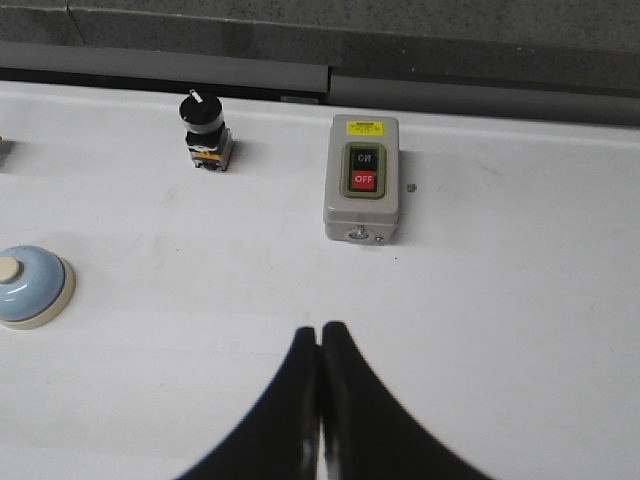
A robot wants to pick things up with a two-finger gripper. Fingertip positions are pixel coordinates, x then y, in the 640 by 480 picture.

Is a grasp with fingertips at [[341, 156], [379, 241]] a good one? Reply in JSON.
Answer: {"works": false, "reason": "finger_hits_object"}

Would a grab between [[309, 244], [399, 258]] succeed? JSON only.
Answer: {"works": false, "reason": "misses"}

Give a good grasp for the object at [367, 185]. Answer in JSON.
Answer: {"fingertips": [[314, 179], [406, 185]]}

